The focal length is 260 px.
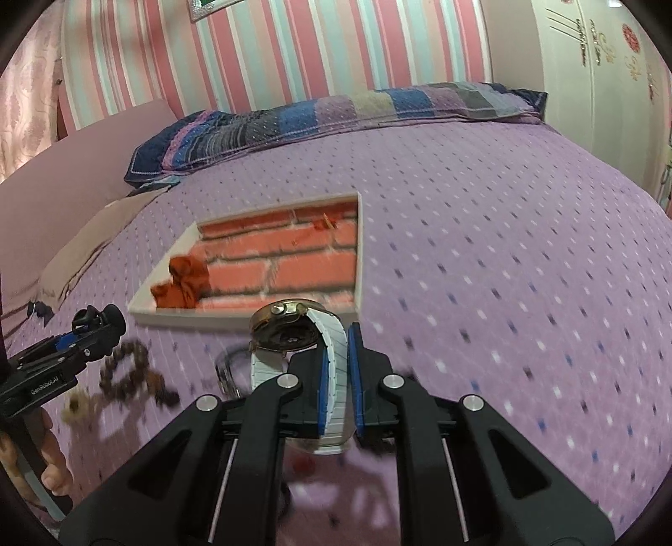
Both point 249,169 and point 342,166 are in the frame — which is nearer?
point 342,166

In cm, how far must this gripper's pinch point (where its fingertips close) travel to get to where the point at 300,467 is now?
11.8

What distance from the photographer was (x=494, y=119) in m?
0.86

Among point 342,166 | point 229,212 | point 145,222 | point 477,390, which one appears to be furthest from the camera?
point 145,222

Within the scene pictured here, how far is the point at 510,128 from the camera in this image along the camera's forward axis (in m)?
0.78

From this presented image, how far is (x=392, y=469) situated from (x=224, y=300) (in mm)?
272

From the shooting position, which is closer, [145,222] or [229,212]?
[229,212]

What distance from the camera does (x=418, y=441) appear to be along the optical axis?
4.9 centimetres

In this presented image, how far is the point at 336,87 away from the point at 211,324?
5.340ft

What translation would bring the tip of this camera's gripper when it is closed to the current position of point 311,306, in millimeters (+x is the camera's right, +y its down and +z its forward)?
(-13, -18, -6)

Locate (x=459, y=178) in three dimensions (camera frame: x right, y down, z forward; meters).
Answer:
(0.252, -0.182, 0.465)

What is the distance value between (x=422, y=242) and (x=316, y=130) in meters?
0.84

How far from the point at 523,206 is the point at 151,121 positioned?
1985 millimetres

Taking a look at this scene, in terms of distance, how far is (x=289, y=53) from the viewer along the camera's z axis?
1206mm

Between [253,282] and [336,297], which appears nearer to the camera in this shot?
[336,297]

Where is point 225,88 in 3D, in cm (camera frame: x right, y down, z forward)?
(-74.7, -122.0, 134.5)

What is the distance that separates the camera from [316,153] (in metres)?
0.78

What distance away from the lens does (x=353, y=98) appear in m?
0.95

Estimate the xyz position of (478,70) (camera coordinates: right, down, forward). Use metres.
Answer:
(0.939, -1.296, 1.139)

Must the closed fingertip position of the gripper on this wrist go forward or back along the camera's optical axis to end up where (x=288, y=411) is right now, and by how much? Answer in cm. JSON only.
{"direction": "back", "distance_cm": 6.4}

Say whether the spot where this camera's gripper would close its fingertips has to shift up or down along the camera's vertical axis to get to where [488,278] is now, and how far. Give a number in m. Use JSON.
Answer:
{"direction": "up", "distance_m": 0.024}

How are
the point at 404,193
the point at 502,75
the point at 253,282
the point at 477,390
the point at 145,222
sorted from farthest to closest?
the point at 502,75, the point at 145,222, the point at 404,193, the point at 253,282, the point at 477,390

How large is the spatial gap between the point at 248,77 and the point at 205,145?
0.71 meters

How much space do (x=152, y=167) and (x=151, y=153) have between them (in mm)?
91

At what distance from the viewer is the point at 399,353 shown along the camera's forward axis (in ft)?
0.71

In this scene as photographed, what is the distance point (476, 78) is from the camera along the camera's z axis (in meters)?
1.18

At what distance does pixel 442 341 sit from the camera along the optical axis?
0.705 feet
